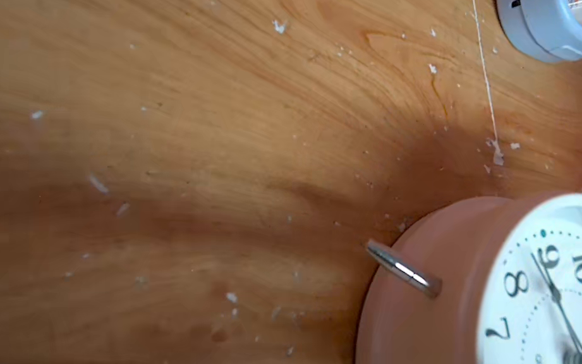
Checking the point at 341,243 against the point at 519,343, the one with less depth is the point at 519,343.
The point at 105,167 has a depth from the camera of 11.7 centimeters.
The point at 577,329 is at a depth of 12.2 centimeters.
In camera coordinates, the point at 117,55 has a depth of 12.5 centimeters.
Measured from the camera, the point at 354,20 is 17.2 centimeters away.
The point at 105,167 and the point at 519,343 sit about 11.9 centimeters from each other.
